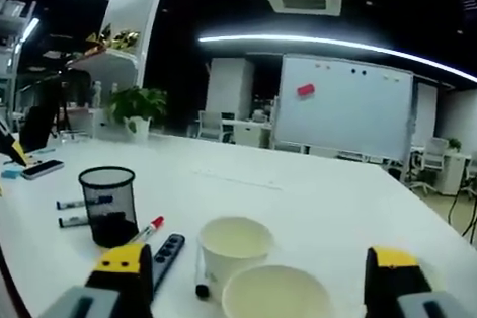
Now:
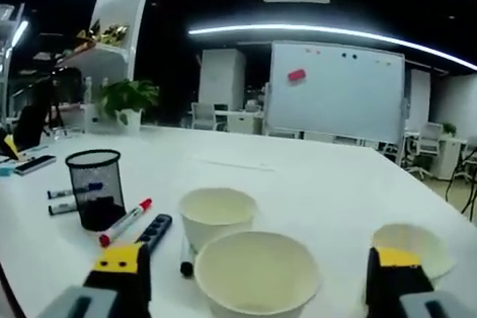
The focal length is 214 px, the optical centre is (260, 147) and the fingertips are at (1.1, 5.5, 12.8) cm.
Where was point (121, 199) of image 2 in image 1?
[134, 217]
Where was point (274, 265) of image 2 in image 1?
[289, 296]
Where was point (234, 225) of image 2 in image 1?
[252, 258]
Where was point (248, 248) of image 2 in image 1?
[266, 281]
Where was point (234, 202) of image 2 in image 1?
[250, 231]
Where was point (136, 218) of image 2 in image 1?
[148, 236]
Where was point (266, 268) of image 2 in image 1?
[281, 298]
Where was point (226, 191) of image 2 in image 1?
[242, 220]
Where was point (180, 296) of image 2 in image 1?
[197, 317]
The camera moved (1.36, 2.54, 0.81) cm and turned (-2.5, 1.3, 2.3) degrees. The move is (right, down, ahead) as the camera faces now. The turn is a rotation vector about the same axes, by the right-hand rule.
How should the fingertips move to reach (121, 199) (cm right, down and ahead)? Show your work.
Same point in image 1: (134, 217)
Lens distortion: too large to triangulate
Depth by eye ≈ 25.5 cm
Right of the camera ≈ -20.3 cm
Down from the camera ≈ 7.5 cm
Offset = (right, down, depth) - fingertips = (-20.3, 7.5, 25.5) - (1.1, 5.5, 12.8) = (-21.4, 2.0, 12.7) cm
If I closed now, would that point be between the fingertips? no
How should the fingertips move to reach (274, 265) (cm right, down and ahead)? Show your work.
Same point in image 1: (289, 296)
Lens distortion: too large to triangulate
Depth by eye ≈ 13.5 cm
Right of the camera ≈ 1.0 cm
Down from the camera ≈ 8.4 cm
Offset = (right, down, depth) - fingertips = (1.0, 8.4, 13.5) - (1.1, 5.5, 12.8) = (-0.1, 2.9, 0.7) cm
If I closed now, would that point be between the fingertips? no
